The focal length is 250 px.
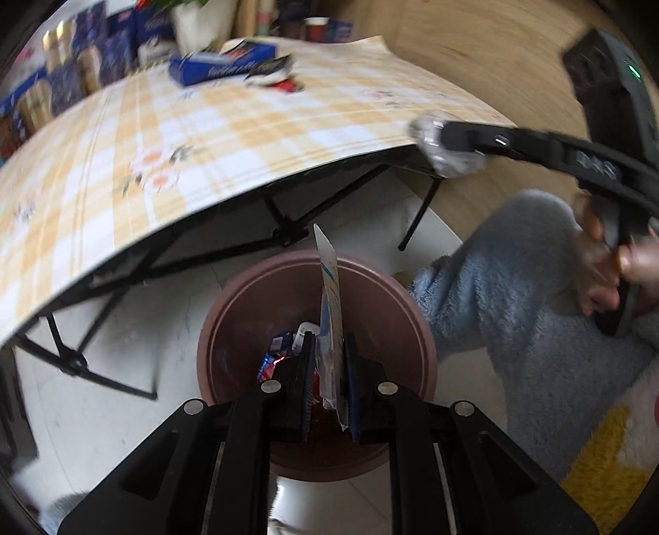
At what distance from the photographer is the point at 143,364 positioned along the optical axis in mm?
479

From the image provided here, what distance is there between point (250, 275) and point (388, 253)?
1.818ft

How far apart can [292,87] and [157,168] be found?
176 mm

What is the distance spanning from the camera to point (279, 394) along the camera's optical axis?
2.86 inches

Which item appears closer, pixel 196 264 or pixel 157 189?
pixel 157 189

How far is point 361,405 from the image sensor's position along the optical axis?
71 mm

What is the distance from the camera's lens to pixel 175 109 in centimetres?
18.8

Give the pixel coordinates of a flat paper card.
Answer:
[329,289]

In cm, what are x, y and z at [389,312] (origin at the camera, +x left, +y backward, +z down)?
(-8.1, -32.1, 5.0)

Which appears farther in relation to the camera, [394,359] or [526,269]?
[394,359]

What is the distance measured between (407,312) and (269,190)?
0.217 m

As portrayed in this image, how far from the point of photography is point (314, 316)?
1.404 feet

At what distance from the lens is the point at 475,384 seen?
1.966ft

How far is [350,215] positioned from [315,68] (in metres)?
0.538

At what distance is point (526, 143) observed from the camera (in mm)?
88

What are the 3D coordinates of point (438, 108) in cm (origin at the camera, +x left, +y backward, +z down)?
(-16.3, -28.9, -24.3)

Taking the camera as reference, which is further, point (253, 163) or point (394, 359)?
point (394, 359)

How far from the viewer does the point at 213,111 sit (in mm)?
187
